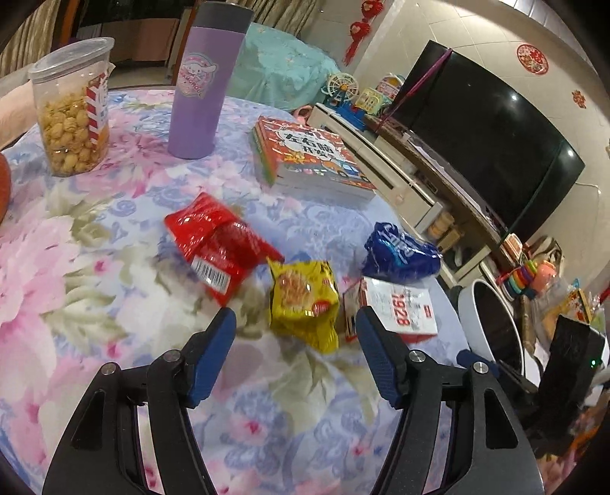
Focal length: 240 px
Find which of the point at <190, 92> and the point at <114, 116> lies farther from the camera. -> The point at <114, 116>.
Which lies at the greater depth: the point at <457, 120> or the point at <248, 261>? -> The point at <457, 120>.
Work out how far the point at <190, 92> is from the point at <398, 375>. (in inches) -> 11.2 inches.
